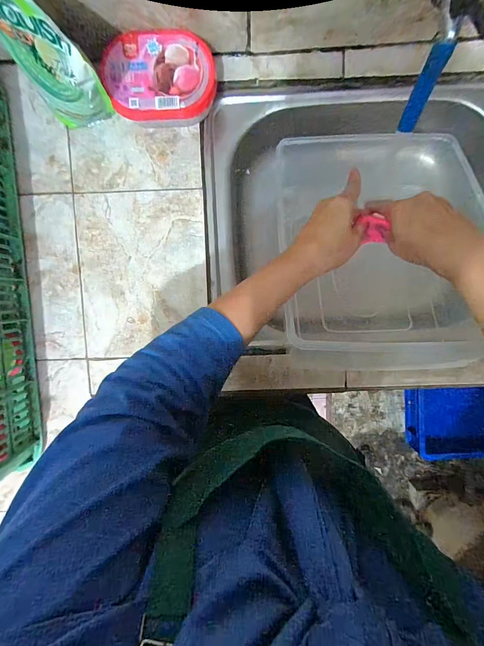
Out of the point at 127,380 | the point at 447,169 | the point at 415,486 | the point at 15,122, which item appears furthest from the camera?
the point at 415,486

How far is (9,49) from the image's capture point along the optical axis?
369 millimetres

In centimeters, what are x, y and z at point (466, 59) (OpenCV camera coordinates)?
(30.9, -36.2, 42.8)

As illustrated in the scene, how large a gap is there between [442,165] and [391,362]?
1.099 ft

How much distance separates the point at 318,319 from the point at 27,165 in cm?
50.0

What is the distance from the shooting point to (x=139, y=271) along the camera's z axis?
47.4 cm

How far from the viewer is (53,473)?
0.707 feet

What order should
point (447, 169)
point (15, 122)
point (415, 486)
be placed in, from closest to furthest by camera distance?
point (15, 122), point (447, 169), point (415, 486)

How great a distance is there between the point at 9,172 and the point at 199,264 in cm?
29.9

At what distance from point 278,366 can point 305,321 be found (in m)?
0.089

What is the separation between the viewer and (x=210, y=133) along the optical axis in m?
0.469

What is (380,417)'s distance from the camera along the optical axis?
1.204m

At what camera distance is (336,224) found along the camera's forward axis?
1.140 feet

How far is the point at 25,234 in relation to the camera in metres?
0.462

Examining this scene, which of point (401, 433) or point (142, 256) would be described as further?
point (401, 433)

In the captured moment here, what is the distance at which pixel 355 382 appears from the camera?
1.600 ft

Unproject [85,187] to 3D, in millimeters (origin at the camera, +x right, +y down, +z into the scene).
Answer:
(-233, -202, 464)

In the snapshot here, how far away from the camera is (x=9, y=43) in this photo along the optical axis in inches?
14.21

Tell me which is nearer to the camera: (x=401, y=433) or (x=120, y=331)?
(x=120, y=331)

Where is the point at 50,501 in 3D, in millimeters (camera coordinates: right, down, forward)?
(-123, 114, 199)

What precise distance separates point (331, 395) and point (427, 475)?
45.2 centimetres

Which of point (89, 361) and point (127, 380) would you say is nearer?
point (127, 380)

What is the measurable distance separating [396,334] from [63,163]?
56.9cm
